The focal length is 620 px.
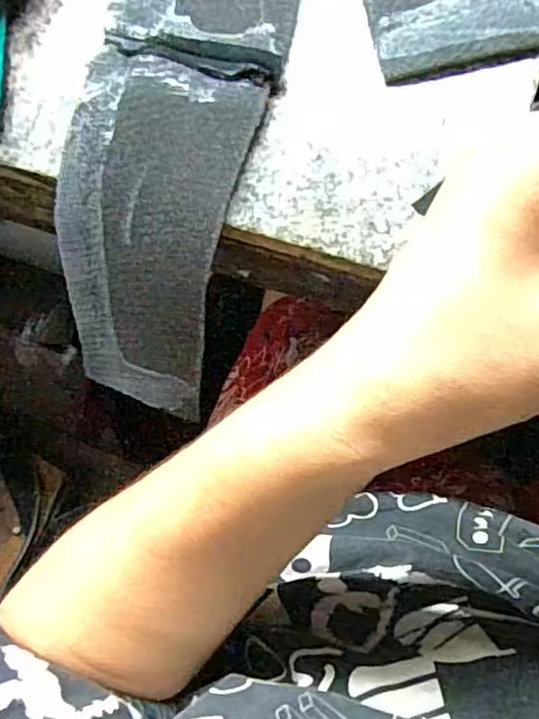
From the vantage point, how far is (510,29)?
0.243 m

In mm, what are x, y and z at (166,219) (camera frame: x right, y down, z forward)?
(-42, -58, 259)

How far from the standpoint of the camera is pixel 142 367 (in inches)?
11.78

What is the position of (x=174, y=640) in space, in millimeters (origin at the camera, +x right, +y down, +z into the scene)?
(-36, 107, 236)

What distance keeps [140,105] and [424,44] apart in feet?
0.379

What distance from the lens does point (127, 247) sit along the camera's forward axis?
26.6 cm

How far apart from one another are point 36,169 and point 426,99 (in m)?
0.166

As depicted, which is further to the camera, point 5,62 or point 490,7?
point 5,62

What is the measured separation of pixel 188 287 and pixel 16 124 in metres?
0.105

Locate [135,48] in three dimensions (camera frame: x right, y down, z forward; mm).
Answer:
(-55, -128, 259)

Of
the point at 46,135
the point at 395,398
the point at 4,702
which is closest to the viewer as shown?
the point at 395,398

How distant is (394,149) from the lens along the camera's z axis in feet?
0.814

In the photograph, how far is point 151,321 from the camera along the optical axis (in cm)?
28.4

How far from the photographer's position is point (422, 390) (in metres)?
0.151

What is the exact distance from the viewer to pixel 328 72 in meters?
0.257

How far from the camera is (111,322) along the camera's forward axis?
0.294 meters

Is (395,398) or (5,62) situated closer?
(395,398)

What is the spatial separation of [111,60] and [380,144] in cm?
11.6

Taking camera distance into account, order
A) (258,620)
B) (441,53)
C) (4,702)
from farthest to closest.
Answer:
(258,620) → (441,53) → (4,702)

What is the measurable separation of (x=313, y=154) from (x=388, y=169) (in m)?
0.031

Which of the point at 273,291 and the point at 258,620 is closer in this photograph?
the point at 273,291

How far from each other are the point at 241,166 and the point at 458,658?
0.732ft

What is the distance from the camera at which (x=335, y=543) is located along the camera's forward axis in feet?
1.033
